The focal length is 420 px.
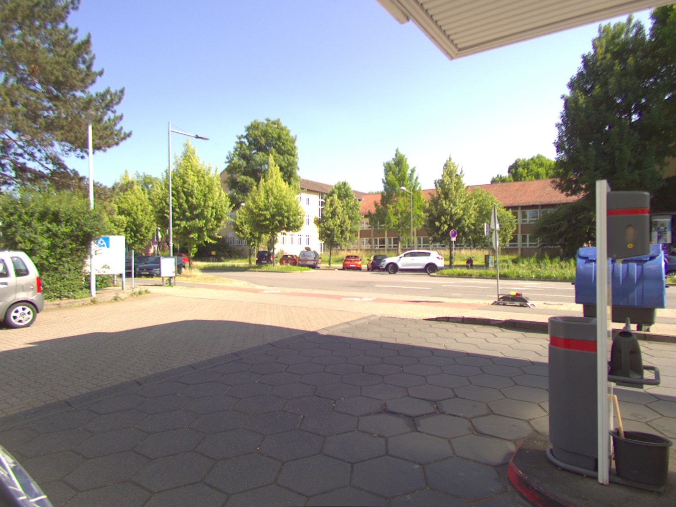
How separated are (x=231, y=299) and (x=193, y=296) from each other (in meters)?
1.86

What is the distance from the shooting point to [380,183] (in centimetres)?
5713

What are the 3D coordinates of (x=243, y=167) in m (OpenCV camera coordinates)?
(-14.18, -12.63, 63.23)

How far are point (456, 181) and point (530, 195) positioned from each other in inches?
1606

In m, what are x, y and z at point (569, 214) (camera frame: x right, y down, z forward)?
(23.08, -3.76, 42.06)

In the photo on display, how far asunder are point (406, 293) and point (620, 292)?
11046mm

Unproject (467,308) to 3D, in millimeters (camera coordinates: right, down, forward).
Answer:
(3510, 1443, 11377)

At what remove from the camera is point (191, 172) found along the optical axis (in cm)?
2619

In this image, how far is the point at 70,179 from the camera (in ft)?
65.3

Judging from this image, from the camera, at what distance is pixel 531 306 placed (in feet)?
39.8

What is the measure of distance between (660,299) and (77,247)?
46.0 feet

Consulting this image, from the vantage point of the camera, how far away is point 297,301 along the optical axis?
42.7 ft

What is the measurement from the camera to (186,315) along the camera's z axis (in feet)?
32.5

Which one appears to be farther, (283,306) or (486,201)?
(486,201)

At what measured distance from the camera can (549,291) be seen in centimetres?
1776

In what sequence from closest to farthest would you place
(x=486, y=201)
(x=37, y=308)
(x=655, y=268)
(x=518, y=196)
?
(x=655, y=268), (x=37, y=308), (x=486, y=201), (x=518, y=196)

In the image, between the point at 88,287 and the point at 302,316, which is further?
the point at 88,287

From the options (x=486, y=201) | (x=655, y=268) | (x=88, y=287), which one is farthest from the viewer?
(x=486, y=201)

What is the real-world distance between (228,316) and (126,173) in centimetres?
4343

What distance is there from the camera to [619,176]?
30.8 meters

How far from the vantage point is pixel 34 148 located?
70.5 ft

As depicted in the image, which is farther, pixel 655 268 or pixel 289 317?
pixel 289 317

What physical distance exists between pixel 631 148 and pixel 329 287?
29088 mm
